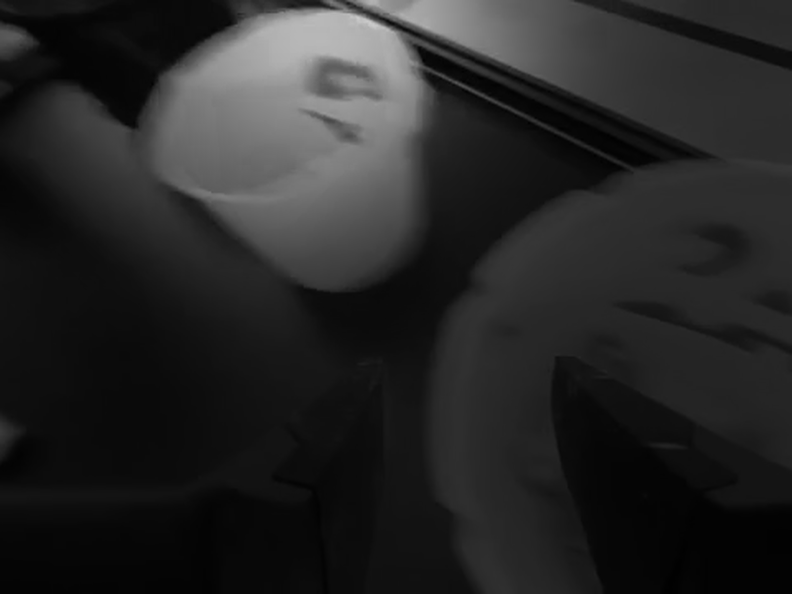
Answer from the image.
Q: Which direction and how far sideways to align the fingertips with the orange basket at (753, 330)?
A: Right 12.1 centimeters.
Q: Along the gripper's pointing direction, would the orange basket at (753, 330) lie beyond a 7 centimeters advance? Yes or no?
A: Yes.
